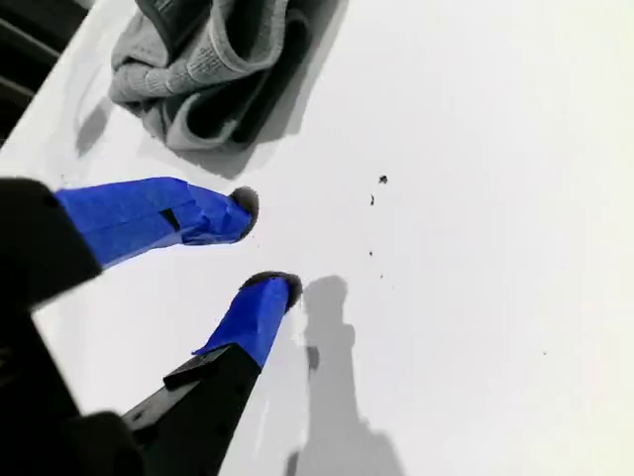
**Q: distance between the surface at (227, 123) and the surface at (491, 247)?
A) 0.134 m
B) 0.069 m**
A)

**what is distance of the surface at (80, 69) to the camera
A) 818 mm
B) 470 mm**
B)

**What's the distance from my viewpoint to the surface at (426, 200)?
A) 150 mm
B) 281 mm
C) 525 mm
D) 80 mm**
A)

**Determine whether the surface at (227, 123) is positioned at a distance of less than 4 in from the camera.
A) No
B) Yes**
A)

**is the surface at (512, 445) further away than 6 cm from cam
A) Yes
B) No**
A)

